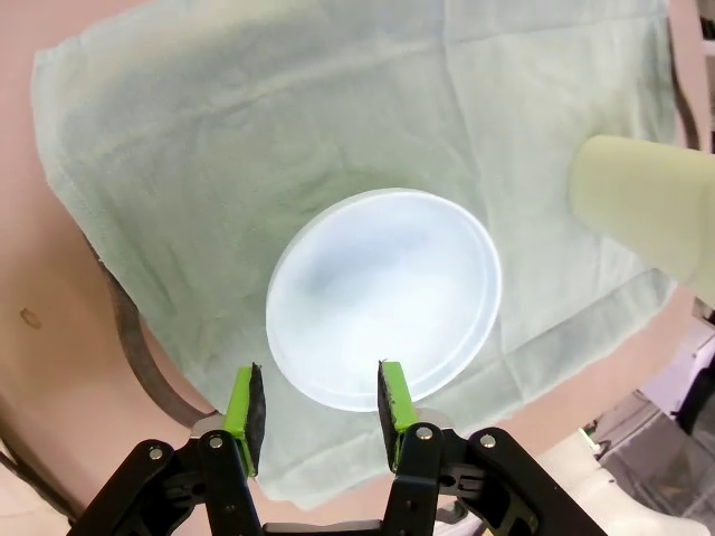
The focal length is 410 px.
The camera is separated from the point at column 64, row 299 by 19.5 centimetres.
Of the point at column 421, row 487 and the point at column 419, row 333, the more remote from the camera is the point at column 419, row 333.
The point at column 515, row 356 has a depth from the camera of 29.6 centimetres.
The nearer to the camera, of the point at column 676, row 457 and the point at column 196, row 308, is the point at column 196, row 308.
